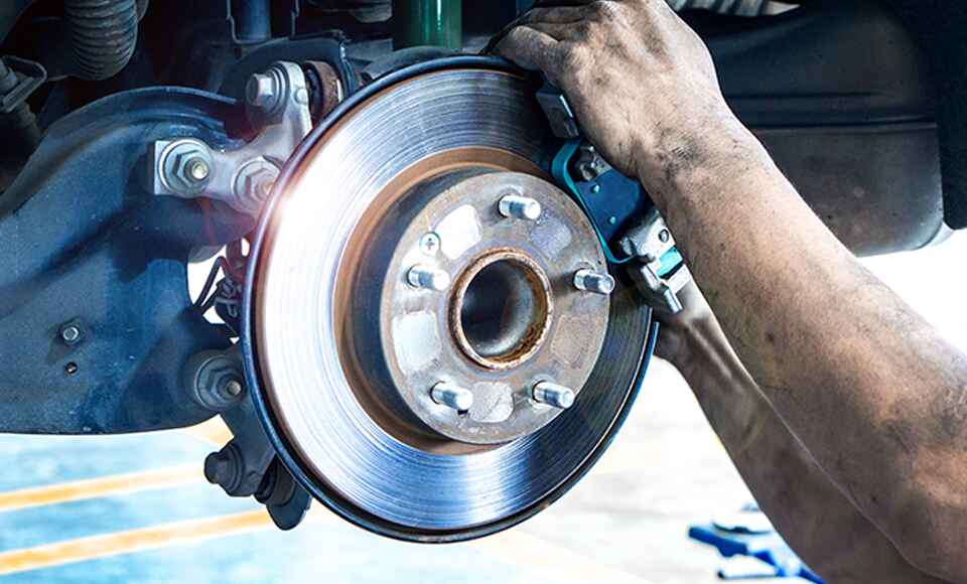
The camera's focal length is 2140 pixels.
<question>Can you estimate how wide the hub flange actually is, in m? Just the number.</question>
<answer>0.16</answer>
<question>How far apart are the hub flange near (476, 310) and the brake rotor near (436, 311) in real space, point to point, in m? Just the number.</question>
<answer>0.08</answer>
<question>Verify: width of the brake rotor > 0.2m? (yes/no)</question>
<answer>yes</answer>
<question>Planning a pinch grasp: is the metal bracket near (247, 446) narrower than the 0.03m finger gap? (yes/no)</question>
<answer>no</answer>
<question>Camera-wise, the metal bracket near (247, 446) or the brake rotor, which is closer?</question>
<answer>brake rotor</answer>
